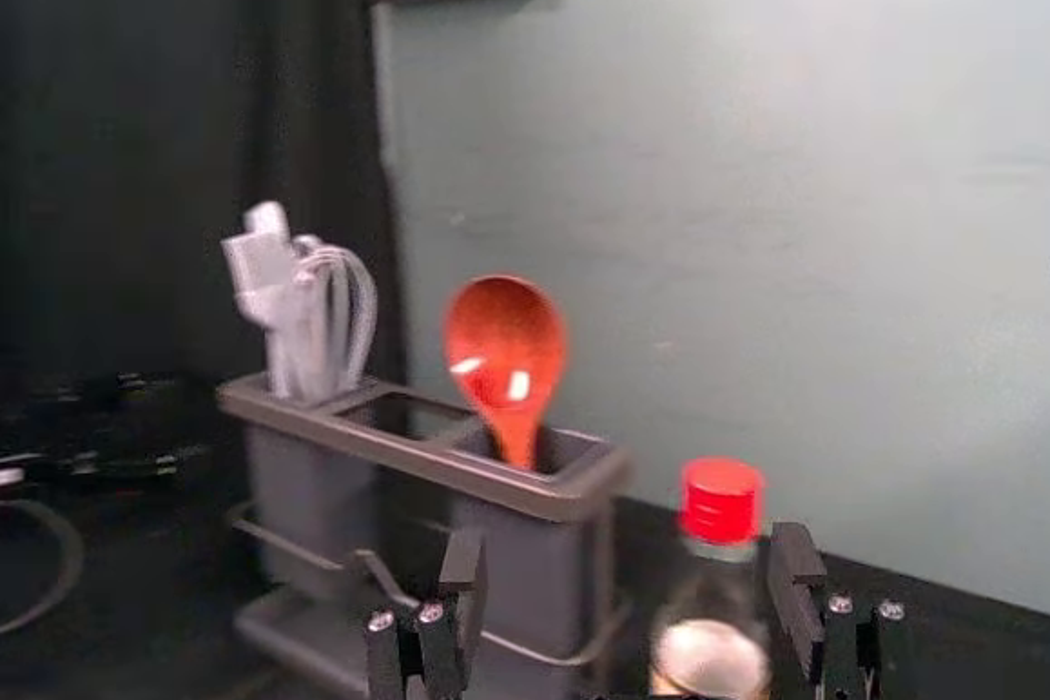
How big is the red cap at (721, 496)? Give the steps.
Actual span ≈ 3.3 cm
Endpoints: (719, 543), (723, 460)
Span in the image = √((723 − 719)² + (543 − 460)²) = 83 px
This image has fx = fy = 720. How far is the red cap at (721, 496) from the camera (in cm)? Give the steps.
Distance from the camera = focal length × actual span ÷ span in the image = 720 × 3.3 ÷ 83 = 28.6 cm
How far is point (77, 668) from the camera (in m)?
0.409
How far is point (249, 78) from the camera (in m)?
0.902
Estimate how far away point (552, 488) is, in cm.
29.4
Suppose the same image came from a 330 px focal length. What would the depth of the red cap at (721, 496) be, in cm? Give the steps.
Distance from the camera = focal length × actual span ÷ span in the image = 330 × 3.3 ÷ 83 = 13.1 cm
